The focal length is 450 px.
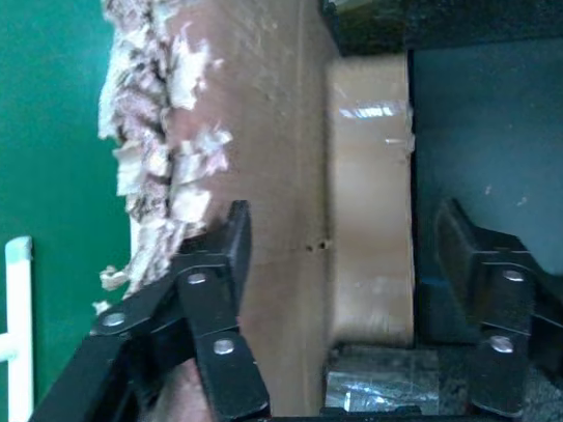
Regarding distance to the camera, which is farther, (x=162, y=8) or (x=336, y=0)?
(x=336, y=0)

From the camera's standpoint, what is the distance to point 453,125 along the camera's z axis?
1.081ft

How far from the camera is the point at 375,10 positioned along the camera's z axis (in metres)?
0.28

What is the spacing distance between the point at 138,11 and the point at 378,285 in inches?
9.70

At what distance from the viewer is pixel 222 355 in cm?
9.4

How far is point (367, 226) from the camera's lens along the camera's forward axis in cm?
33.0

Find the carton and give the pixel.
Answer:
(289, 137)

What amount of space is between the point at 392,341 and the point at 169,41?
0.26m

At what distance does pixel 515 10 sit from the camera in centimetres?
26.9

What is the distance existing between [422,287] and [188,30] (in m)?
0.26

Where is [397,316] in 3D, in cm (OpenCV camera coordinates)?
(8.5, 7.7, 32.6)

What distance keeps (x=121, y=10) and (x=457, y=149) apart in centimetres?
25.9

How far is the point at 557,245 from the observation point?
0.31m

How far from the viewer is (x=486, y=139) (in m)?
0.32

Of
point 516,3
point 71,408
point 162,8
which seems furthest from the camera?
point 516,3

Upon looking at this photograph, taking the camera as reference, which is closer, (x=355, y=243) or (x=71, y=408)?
(x=71, y=408)

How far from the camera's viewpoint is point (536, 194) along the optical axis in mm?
312

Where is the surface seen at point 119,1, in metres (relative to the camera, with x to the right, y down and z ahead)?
(-0.052, -0.068, 0.148)
